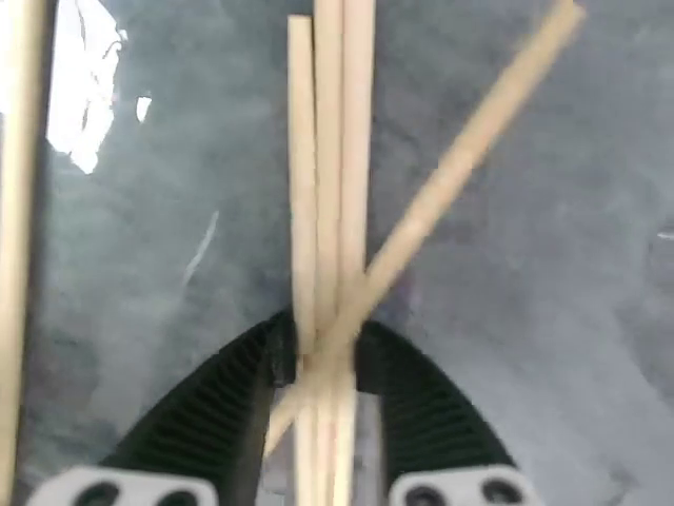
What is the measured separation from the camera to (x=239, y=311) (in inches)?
4.98

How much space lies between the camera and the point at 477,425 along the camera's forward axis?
0.298ft

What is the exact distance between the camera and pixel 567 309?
125mm

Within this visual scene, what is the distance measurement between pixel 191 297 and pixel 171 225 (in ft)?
0.067

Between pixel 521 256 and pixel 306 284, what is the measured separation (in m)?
0.055

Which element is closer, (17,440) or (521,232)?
(521,232)

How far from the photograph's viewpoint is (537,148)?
109 millimetres

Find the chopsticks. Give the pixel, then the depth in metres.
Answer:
(329,158), 0.113 metres

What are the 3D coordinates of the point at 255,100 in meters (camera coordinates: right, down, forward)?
(-0.020, -0.034, 0.106)

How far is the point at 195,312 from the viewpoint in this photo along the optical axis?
0.126m

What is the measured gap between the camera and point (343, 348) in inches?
5.14

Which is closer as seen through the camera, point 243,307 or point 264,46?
point 264,46

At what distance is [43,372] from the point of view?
133mm

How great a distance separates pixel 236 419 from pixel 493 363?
73mm

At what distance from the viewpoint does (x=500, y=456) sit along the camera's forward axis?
0.277 ft

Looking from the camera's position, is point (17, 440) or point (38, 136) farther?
point (17, 440)

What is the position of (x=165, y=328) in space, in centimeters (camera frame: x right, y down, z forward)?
(-4.9, 2.0, 12.8)

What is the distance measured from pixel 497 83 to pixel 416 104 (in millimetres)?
18
